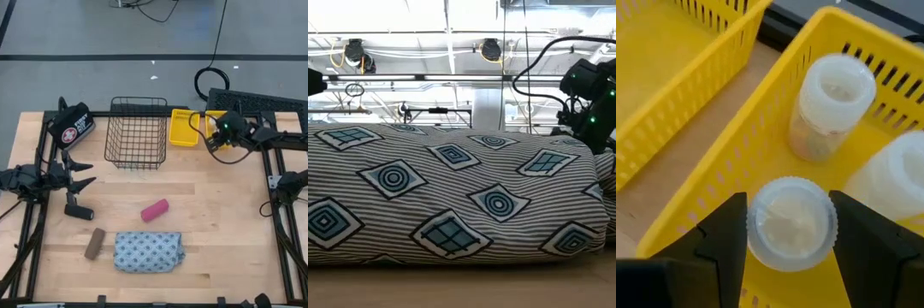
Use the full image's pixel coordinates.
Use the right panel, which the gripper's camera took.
Q: For a 5 cm opening, is the small white bottle seen at column 790, row 213 narrow enough?
(A) No
(B) Yes
A: B
Q: i need the depth for the small white bottle seen at column 790, row 213
(A) 4 cm
(B) 8 cm
A: B
